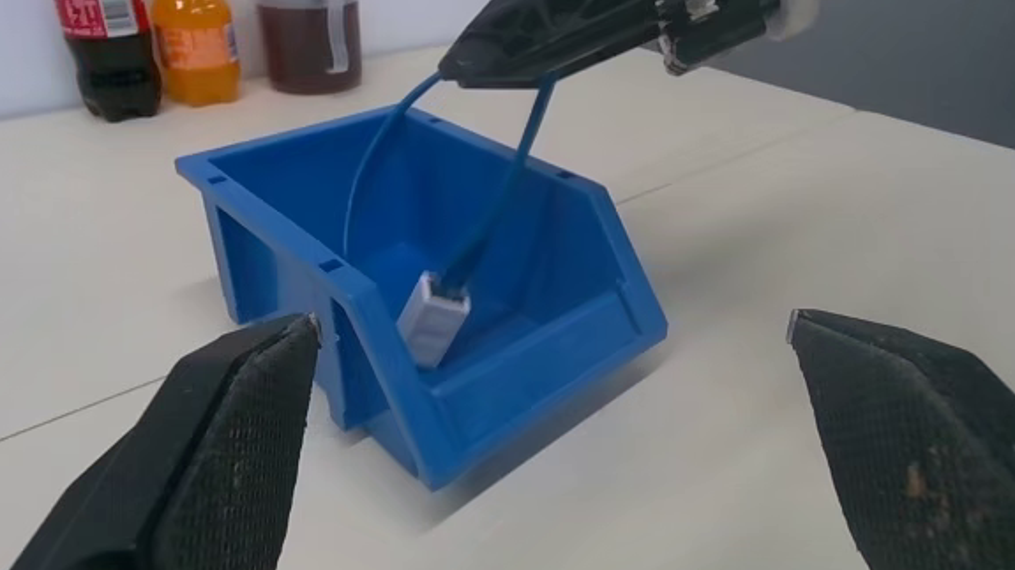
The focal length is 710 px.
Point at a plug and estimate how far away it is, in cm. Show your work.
Location: (429, 322)
Opposite edges: (404, 307), (455, 337)
Size in the image = sqrt((455 - 404)^2 + (337 - 307)^2) = 59 px
Actual size ≈ 2.5 cm
Depth = focal length * actual size / size in the image = 710 * 2.5 / 59 = 30.1 cm
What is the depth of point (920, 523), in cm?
7.3
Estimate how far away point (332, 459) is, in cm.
28.7
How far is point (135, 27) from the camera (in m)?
0.600
